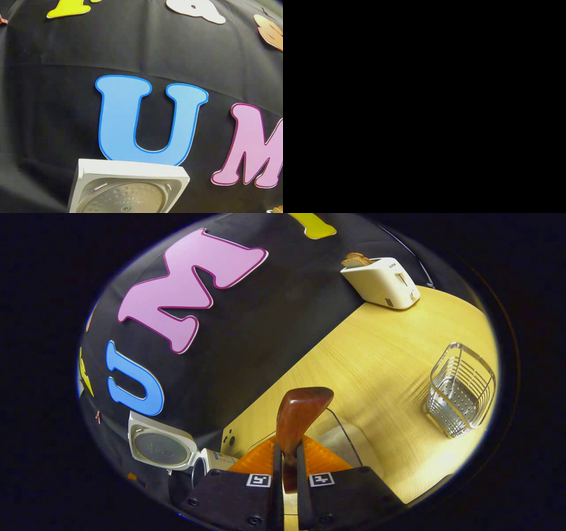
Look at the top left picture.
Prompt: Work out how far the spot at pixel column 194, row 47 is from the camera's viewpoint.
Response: About 53.6 cm.

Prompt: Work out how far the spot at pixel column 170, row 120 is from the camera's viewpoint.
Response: About 51.4 cm.

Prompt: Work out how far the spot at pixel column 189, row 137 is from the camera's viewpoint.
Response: About 50.9 cm.

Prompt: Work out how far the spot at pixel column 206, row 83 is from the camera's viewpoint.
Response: About 52.2 cm.

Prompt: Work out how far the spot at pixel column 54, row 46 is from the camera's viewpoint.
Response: About 52.7 cm.

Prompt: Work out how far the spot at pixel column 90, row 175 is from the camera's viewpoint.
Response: About 22.9 cm.

